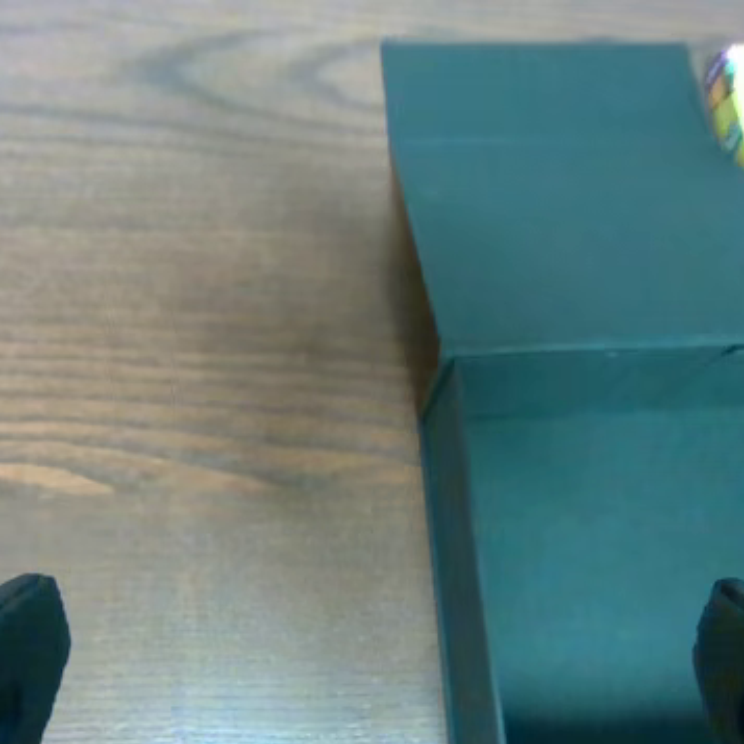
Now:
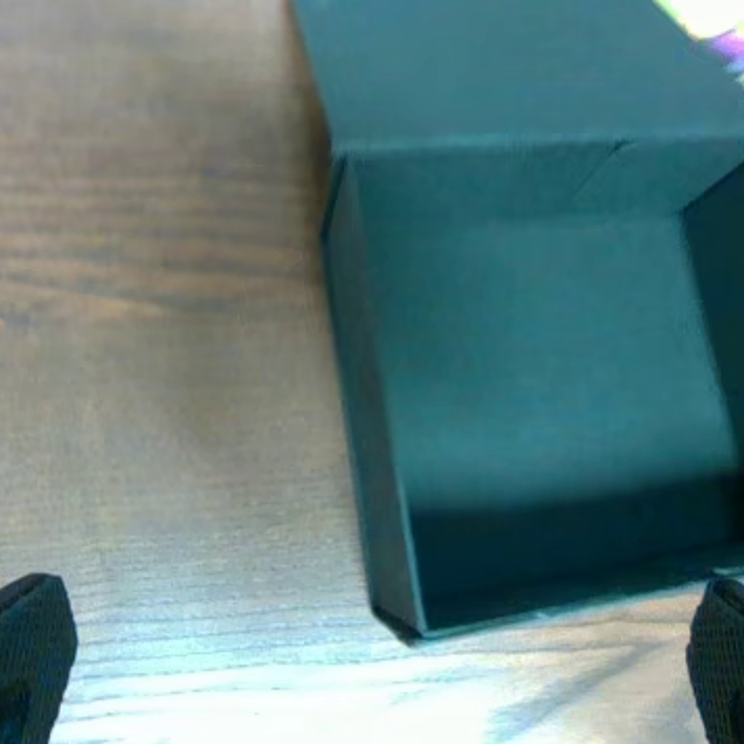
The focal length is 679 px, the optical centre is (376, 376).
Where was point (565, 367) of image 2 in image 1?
[671, 563]
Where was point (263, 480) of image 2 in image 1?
[351, 669]
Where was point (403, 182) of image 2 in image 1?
[507, 378]
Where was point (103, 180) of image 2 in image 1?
[216, 354]
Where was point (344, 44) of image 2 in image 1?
[453, 239]
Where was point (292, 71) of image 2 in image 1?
[399, 253]
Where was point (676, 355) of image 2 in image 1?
out of view
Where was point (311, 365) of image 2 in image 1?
[405, 548]
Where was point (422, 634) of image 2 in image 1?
out of view
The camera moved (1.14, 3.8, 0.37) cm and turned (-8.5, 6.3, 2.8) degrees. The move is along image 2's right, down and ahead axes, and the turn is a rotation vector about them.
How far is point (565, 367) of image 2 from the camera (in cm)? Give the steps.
Match in image 1: (671, 563)
Lens distortion: small
Without the rotation = (671, 563) rotated by (8.5, -6.3, -2.8) degrees = (585, 441)
Parallax in y = 441 - 367 = 74 px
Pixels from centre = 441 - 376 = 65 px
Depth = (focal length * move down - pixels from centre * move ahead) / parallax = (679 * 3.8 - 65 * 0.37) / 74 = (2580.2 - 24.05) / 74 = 2556.15 / 74 = 34.5 cm
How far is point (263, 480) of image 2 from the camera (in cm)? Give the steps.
Match in image 1: (351, 669)
Lens distortion: small
Without the rotation = (351, 669) rotated by (8.5, -6.3, -2.8) degrees = (290, 560)
Parallax in y = 560 - 480 = 80 px
Pixels from centre = 560 - 376 = 184 px
Depth = (focal length * move down - pixels from centre * move ahead) / parallax = (679 * 3.8 - 184 * 0.37) / 80 = (2580.2 - 68.08) / 80 = 2512.12 / 80 = 31.4 cm
